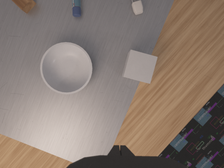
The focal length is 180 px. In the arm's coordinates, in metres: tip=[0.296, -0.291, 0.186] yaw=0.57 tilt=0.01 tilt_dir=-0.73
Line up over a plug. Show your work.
Plug: pixel (137, 6)
Going straight down, the gripper lands at: (114, 110)
Error right in the image ≈ 0.032 m
Error up in the image ≈ 0.171 m
Image right, in the arm's axes = (cos(yaw), sin(yaw)) = (cos(0.57), sin(0.57)) = (0.842, 0.540)
Image up, in the arm's axes = (-sin(yaw), cos(yaw)) = (-0.540, 0.842)
Move = error right · image right + error up · image up = 0.032 · (0.842, 0.540) + 0.171 · (-0.540, 0.842) = (-0.065, 0.161) m
Goal = tip + move = (0.296, -0.291) + (-0.065, 0.161) = (0.231, -0.130) m
Distance to move = √((-0.065)² + 0.161²) = 0.174 m
Lined up to begin with (within 0.02 m)? 0.174 ≥ 0.02, so no
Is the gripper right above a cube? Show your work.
Cube: pixel (139, 66)
Going straight down, the gripper lands at: (114, 110)
Error right in the image ≈ 0.034 m
Error up in the image ≈ 0.073 m
Image right, in the arm's axes = (cos(yaw), sin(yaw)) = (cos(0.57), sin(0.57)) = (0.842, 0.540)
Image up, in the arm's axes = (-sin(yaw), cos(yaw)) = (-0.540, 0.842)
Move = error right · image right + error up · image up = 0.034 · (0.842, 0.540) + 0.073 · (-0.540, 0.842) = (-0.011, 0.080) m
Goal = tip + move = (0.296, -0.291) + (-0.011, 0.080) = (0.285, -0.211) m
Distance to move = √((-0.011)² + 0.080²) = 0.081 m
Lined up (within 0.02 m)? 0.081 ≥ 0.02, so no
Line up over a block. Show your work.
Block: pixel (25, 4)
Going straight down, the gripper lands at: (114, 110)
Error right in the image ≈ -0.144 m
Error up in the image ≈ 0.166 m
Image right, in the arm's axes = (cos(yaw), sin(yaw)) = (cos(0.57), sin(0.57)) = (0.842, 0.540)
Image up, in the arm's axes = (-sin(yaw), cos(yaw)) = (-0.540, 0.842)
Move = error right · image right + error up · image up = -0.144 · (0.842, 0.540) + 0.166 · (-0.540, 0.842) = (-0.211, 0.062) m
Goal = tip + move = (0.296, -0.291) + (-0.211, 0.062) = (0.085, -0.229) m
Distance to move = √((-0.211)² + 0.062²) = 0.220 m
Lined up to begin with (within 0.02 m)? 0.220 ≥ 0.02, so no
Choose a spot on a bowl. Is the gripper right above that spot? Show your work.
Bowl: pixel (66, 68)
Going straight down, the gripper lands at: (114, 110)
Error right in the image ≈ -0.083 m
Error up in the image ≈ 0.070 m
Image right, in the arm's axes = (cos(yaw), sin(yaw)) = (cos(0.57), sin(0.57)) = (0.842, 0.540)
Image up, in the arm's axes = (-sin(yaw), cos(yaw)) = (-0.540, 0.842)
Move = error right · image right + error up · image up = -0.083 · (0.842, 0.540) + 0.070 · (-0.540, 0.842) = (-0.108, 0.014) m
Goal = tip + move = (0.296, -0.291) + (-0.108, 0.014) = (0.188, -0.277) m
Distance to move = √((-0.108)² + 0.014²) = 0.109 m
Lined up (within 0.02 m)? 0.109 ≥ 0.02, so no
